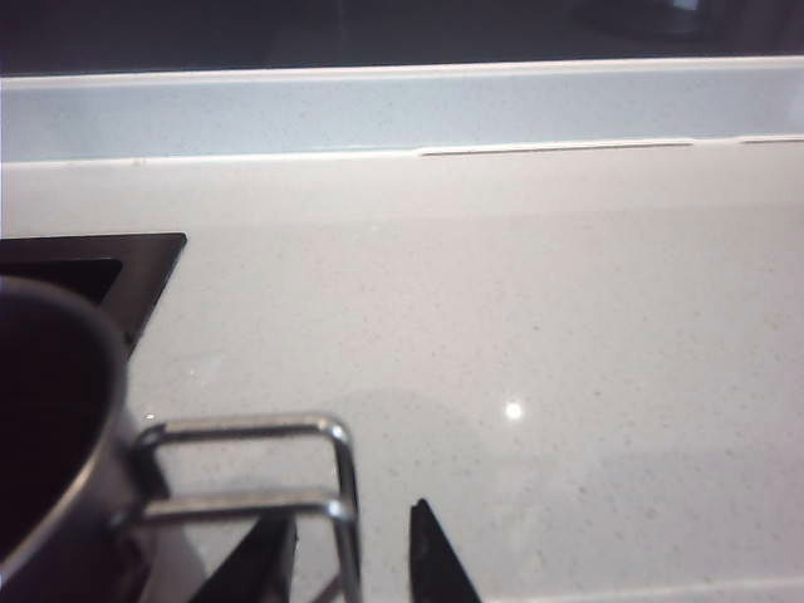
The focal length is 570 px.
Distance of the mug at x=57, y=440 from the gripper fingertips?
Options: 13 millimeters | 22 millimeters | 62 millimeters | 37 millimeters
62 millimeters
